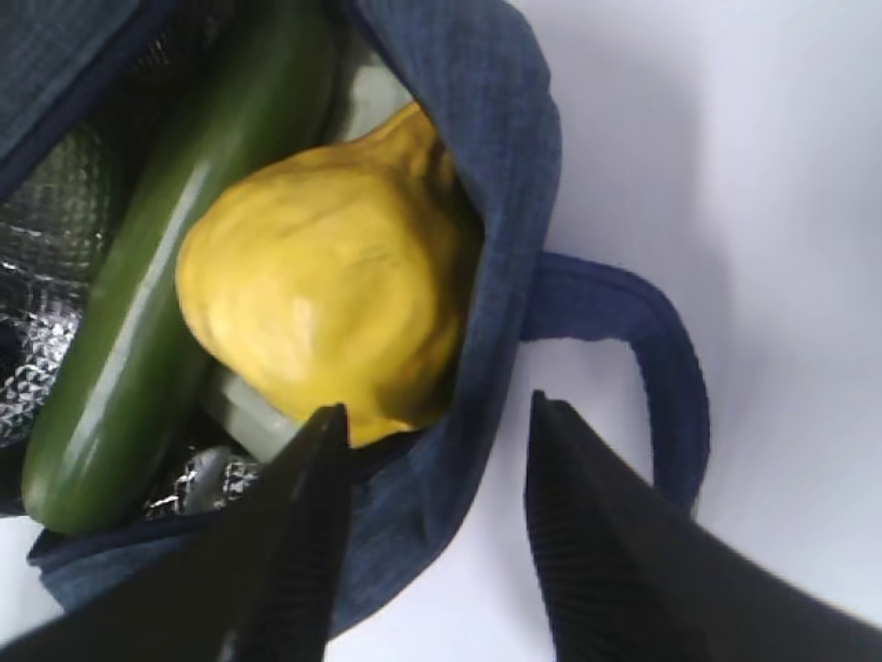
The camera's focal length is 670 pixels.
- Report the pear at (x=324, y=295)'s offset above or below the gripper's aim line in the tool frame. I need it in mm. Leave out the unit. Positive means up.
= 22
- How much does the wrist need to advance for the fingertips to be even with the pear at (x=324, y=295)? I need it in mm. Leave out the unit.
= 18
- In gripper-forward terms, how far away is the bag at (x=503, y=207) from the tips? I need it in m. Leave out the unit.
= 0.017
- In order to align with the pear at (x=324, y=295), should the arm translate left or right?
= left
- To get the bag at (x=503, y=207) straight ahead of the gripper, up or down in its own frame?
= up
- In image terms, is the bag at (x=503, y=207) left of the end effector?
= no
